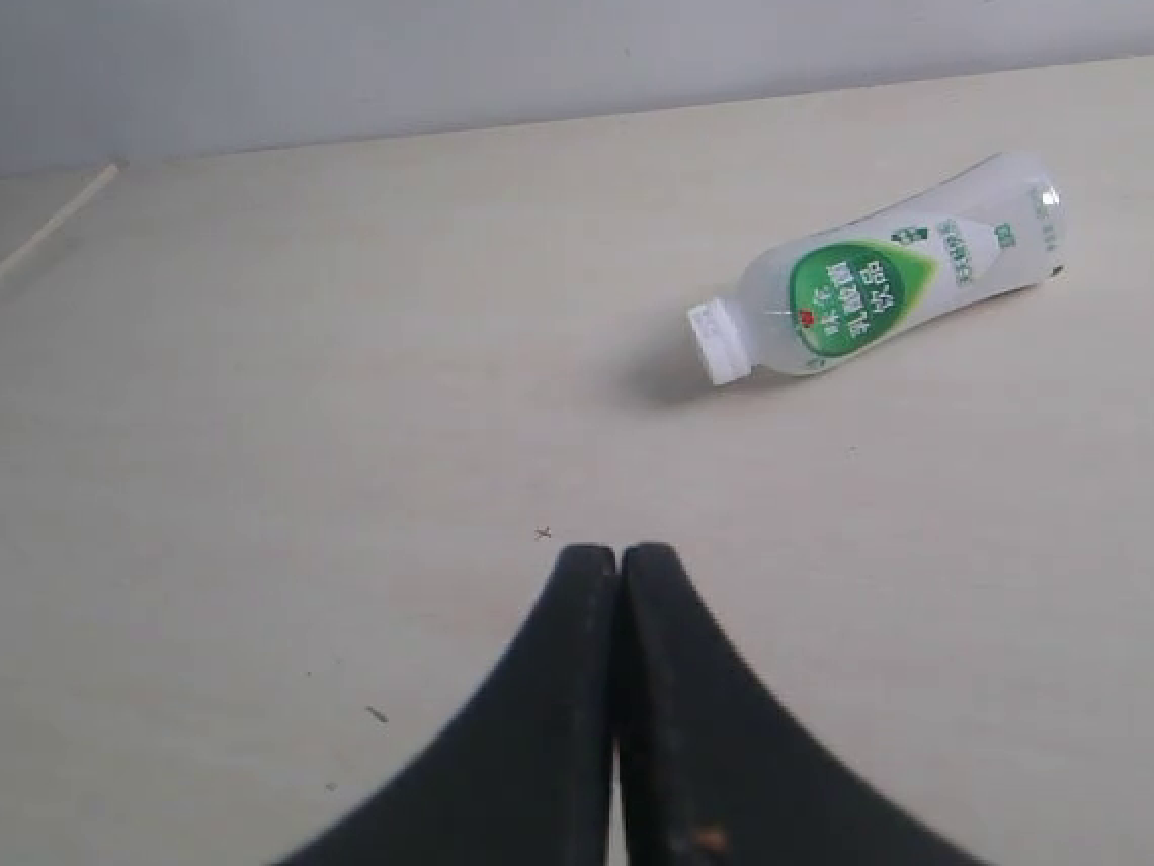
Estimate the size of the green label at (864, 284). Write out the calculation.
True span ≈ 6.6 cm
Edge pixels: (794, 320), (925, 255)
Span in pixels = √((925 − 794)² + (320 − 255)²) = 146 px
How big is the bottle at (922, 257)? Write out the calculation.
True span ≈ 17.4 cm
Edge pixels: (699, 349), (1060, 201)
Span in pixels = √((1060 − 699)² + (349 − 201)²) = 390 px
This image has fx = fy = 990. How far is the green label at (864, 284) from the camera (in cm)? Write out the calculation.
Distance from the camera = focal length × true span ÷ span in pixels = 990 × 6.6 ÷ 146 = 44.8 cm
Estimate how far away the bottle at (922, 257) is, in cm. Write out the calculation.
Distance from the camera = focal length × true span ÷ span in pixels = 990 × 17.4 ÷ 390 = 44.2 cm
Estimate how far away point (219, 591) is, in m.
0.52
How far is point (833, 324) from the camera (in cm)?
45.6
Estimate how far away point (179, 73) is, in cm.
90.5
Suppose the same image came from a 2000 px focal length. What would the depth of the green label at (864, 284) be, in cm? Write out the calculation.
Distance from the camera = focal length × true span ÷ span in pixels = 2000 × 6.6 ÷ 146 = 90.4 cm
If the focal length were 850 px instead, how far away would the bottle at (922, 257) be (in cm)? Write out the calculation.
Distance from the camera = focal length × true span ÷ span in pixels = 850 × 17.4 ÷ 390 = 37.9 cm
